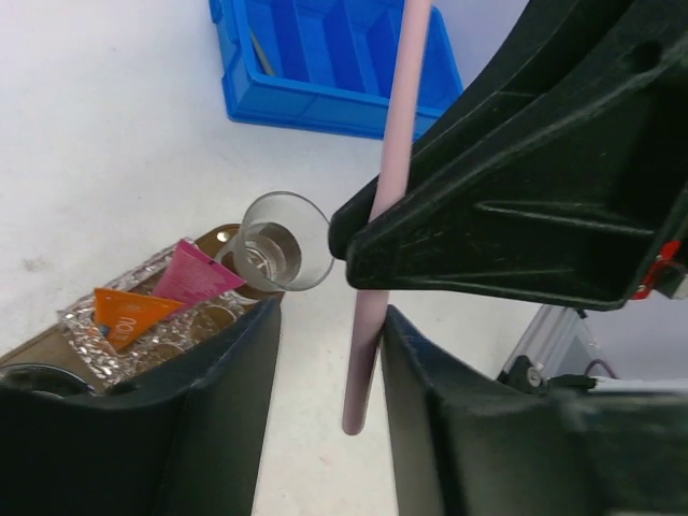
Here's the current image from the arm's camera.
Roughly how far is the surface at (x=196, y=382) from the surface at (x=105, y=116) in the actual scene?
430 mm
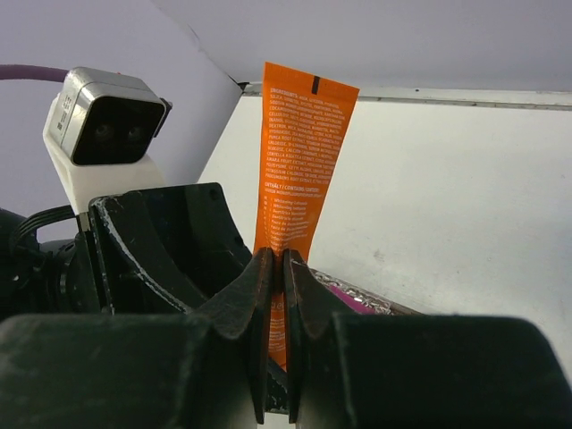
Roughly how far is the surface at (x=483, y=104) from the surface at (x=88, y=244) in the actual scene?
553 mm
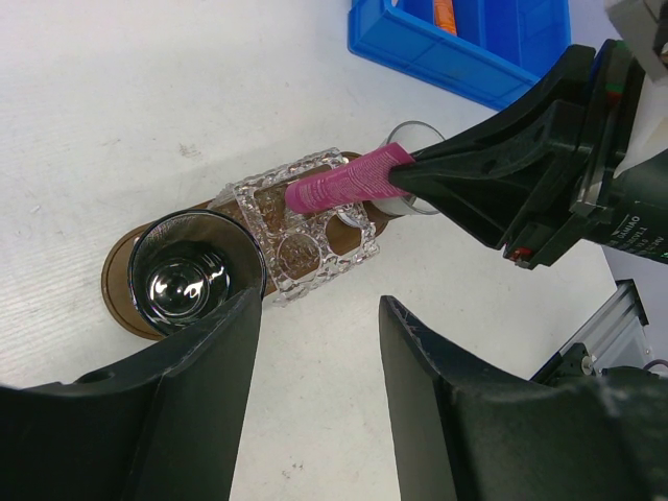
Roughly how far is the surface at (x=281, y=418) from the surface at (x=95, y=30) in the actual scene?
396 mm
